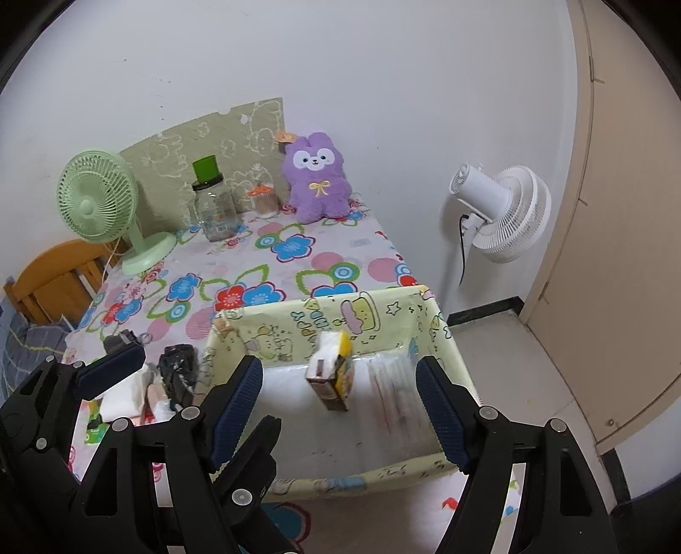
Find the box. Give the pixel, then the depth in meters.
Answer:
(327, 311), 0.230 meters

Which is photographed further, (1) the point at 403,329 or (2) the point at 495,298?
(2) the point at 495,298

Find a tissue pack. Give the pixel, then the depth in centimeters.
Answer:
(332, 375), 19.0 centimeters

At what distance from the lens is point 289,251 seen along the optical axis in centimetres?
47.1

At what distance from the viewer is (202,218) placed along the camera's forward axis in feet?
1.631

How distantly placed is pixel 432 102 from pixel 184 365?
2.545 ft

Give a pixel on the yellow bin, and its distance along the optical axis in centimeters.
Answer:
[264, 328], 23.5 centimeters

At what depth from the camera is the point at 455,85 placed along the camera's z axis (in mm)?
494

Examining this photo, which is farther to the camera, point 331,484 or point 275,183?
point 275,183

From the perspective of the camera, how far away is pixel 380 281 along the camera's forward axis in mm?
388

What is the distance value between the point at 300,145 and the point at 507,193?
529mm

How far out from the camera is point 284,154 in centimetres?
57.7

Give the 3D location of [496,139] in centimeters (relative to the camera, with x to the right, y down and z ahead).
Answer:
(49.6, -47.6, 60.7)

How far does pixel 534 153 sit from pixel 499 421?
101.6 cm

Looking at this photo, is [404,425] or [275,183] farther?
[275,183]

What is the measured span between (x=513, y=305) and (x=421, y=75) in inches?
48.04

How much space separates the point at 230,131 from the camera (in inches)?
19.95

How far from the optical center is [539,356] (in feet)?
3.247

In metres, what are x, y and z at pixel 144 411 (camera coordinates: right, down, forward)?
(-0.234, 0.143, 0.229)

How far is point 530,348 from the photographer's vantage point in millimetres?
1037
